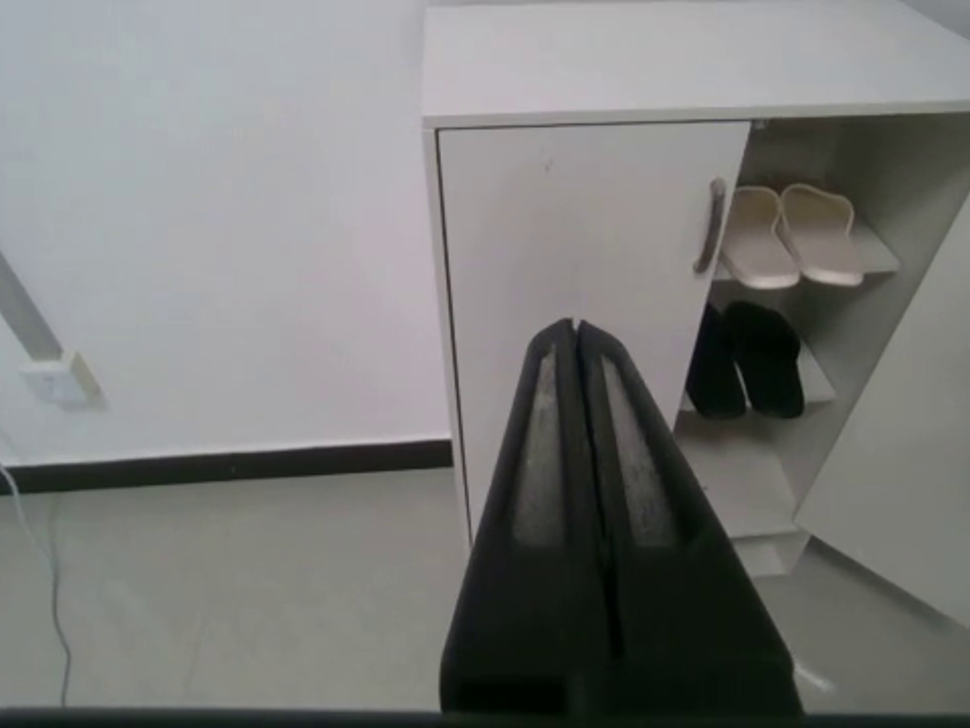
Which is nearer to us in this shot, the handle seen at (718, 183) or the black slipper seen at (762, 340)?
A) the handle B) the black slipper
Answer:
A) the handle
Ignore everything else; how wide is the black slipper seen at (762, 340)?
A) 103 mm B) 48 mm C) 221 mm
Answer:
A) 103 mm
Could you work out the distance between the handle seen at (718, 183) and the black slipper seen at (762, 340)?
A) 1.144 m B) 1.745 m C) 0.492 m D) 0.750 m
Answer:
C) 0.492 m
